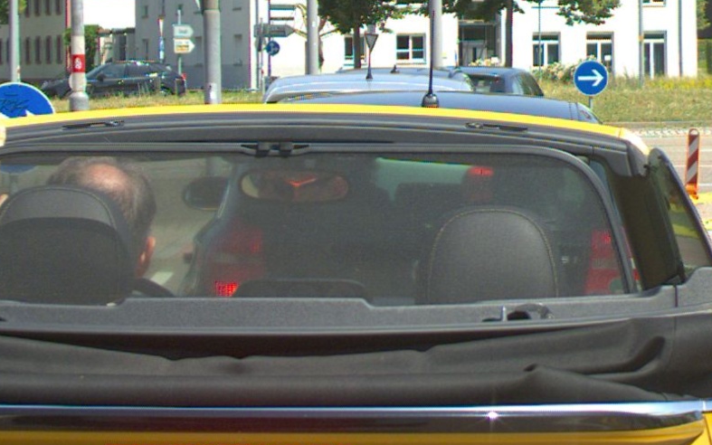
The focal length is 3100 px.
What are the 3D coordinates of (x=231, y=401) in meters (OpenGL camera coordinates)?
(-0.15, -0.21, -3.70)

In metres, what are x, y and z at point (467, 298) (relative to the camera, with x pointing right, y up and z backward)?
(0.16, -0.11, -4.60)

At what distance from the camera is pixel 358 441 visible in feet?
11.8

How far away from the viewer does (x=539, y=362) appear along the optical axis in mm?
3846

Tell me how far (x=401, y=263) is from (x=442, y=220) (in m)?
0.09

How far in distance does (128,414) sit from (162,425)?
0.32ft

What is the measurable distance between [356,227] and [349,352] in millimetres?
845

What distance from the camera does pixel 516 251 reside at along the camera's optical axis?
4635mm

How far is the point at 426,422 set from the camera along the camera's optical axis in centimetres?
367

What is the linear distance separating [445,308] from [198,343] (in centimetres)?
76

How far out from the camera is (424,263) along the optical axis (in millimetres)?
4660

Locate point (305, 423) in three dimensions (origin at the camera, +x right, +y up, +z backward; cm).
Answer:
(-6, -23, -363)

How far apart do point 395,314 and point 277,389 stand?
0.88 meters

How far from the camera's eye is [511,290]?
4.63 meters

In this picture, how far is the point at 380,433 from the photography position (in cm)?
365

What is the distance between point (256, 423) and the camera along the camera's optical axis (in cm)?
361

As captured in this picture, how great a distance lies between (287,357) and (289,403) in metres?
0.23

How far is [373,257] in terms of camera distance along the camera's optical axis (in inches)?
183
